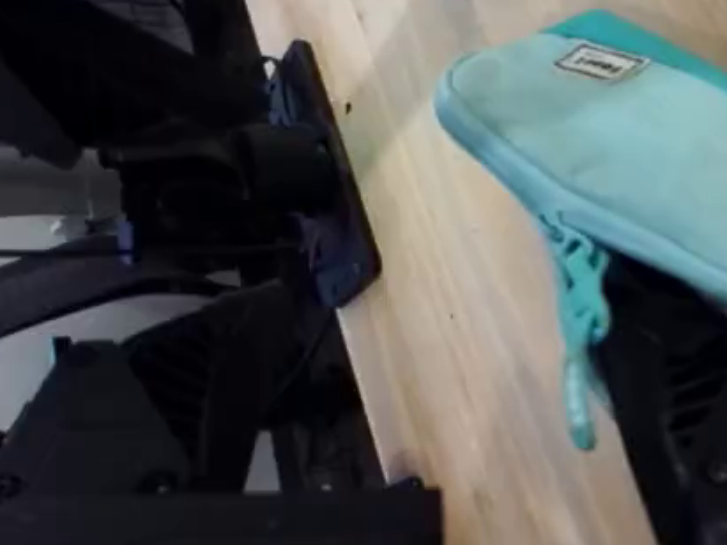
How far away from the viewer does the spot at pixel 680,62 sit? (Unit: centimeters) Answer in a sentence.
The spot at pixel 680,62 is at a depth of 22.4 cm.
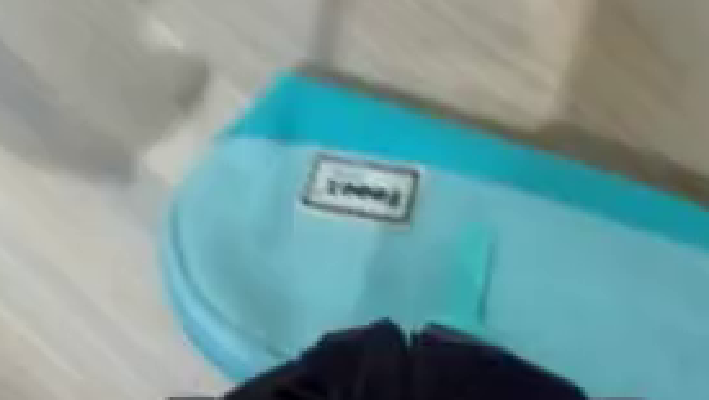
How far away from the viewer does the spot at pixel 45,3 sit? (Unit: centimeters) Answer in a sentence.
The spot at pixel 45,3 is at a depth of 32.9 cm.
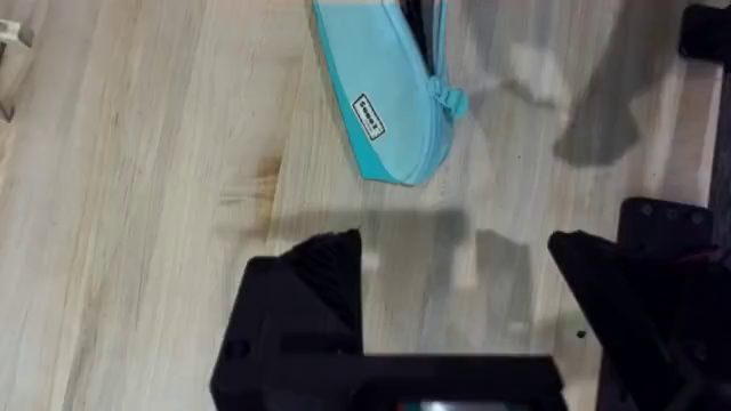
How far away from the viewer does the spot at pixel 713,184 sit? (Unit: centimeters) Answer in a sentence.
The spot at pixel 713,184 is at a depth of 35.0 cm.
